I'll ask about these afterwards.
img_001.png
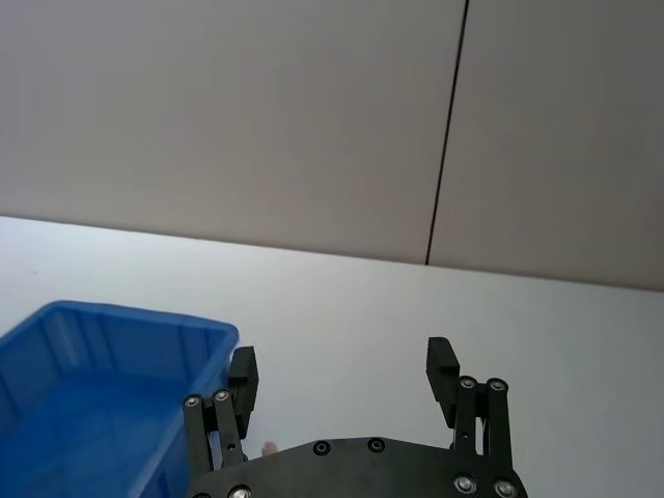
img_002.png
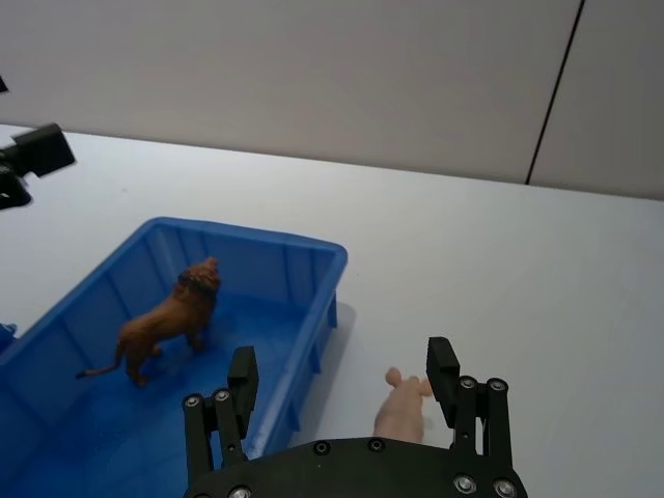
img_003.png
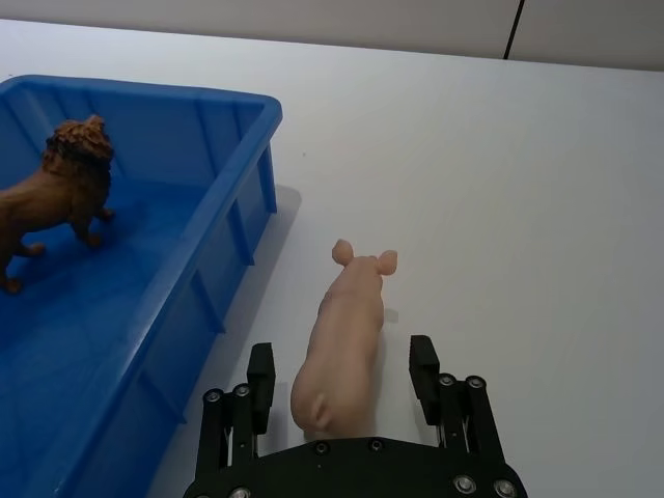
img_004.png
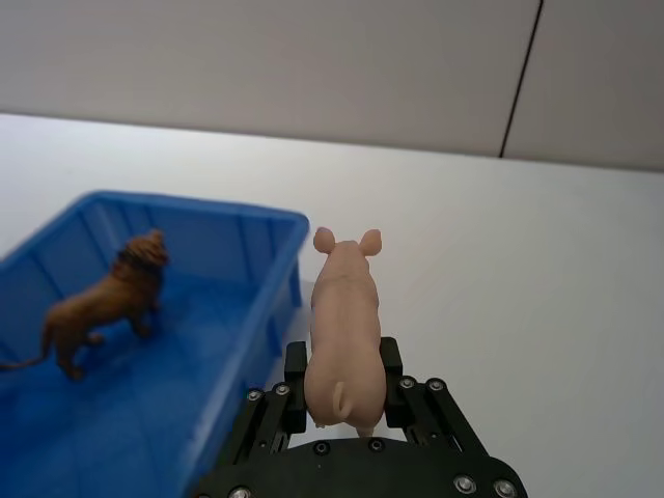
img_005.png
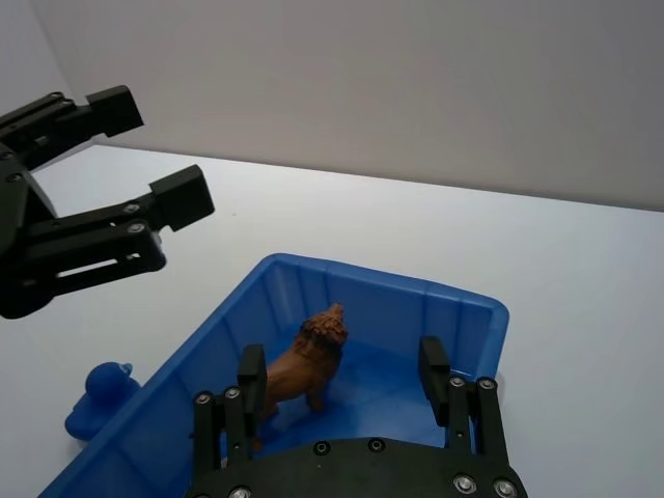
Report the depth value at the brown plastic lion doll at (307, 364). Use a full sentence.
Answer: From where the picture was taken, the brown plastic lion doll at (307, 364) is about 25.4 cm away.
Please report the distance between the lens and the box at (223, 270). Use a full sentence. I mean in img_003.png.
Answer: The box at (223, 270) has a depth from the camera of 20.3 cm.
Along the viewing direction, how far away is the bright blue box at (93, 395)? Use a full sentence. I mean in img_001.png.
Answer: The bright blue box at (93, 395) appears at a camera distance of 35.2 cm.
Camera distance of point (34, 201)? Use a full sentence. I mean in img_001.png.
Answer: From where the picture was taken, point (34, 201) is about 65.6 cm away.
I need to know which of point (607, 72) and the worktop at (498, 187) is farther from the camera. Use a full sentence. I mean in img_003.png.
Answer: From the camera's viewpoint, the farther of point (607, 72) and the worktop at (498, 187) is point (607, 72).
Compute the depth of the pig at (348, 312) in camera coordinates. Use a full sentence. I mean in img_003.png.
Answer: The image puts the pig at (348, 312) at a depth of 16.4 cm.
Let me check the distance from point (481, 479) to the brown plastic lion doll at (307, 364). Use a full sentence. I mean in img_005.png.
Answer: Taking depth into account, point (481, 479) and the brown plastic lion doll at (307, 364) are 16.4 cm apart.
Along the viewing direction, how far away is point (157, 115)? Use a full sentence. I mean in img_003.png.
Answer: The depth at point (157, 115) is 24.8 cm.
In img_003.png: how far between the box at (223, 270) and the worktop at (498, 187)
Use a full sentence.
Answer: The estimated distance from the worktop at (498, 187) to the box at (223, 270) is 20.5 cm.
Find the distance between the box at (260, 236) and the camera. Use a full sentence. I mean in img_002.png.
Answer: The camera is separated from the box at (260, 236) by 32.6 cm.
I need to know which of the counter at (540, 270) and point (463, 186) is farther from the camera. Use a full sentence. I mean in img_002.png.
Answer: Of the counter at (540, 270) and point (463, 186), the more remote from the camera is point (463, 186).
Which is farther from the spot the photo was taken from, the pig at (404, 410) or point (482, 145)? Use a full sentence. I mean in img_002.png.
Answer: Of the pig at (404, 410) and point (482, 145), the camera is farther from point (482, 145).
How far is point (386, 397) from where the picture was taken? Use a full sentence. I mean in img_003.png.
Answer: The z-distance from the camera to point (386, 397) is 18.9 cm.
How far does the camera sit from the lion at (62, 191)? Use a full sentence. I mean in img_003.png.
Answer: Looking through the camera, the lion at (62, 191) is about 21.7 cm away.
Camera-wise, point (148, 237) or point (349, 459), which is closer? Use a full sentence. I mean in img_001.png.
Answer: Out of point (148, 237) and point (349, 459), closest to the camera is point (349, 459).
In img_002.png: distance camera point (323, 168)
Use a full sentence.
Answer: Point (323, 168) is at a depth of 55.5 cm.
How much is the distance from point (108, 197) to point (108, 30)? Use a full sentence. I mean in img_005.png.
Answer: Point (108, 197) and point (108, 30) are 26.3 cm apart.
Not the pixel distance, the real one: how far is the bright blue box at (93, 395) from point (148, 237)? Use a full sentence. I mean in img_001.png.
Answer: Taking depth into account, the bright blue box at (93, 395) and point (148, 237) are 31.1 cm apart.
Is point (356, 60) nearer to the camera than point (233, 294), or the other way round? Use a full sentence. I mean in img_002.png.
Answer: Of the two, point (233, 294) and point (356, 60), the one nearest the camera is point (233, 294).
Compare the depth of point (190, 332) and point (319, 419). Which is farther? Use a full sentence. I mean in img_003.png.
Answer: Out of point (190, 332) and point (319, 419), the one further from the camera is point (190, 332).
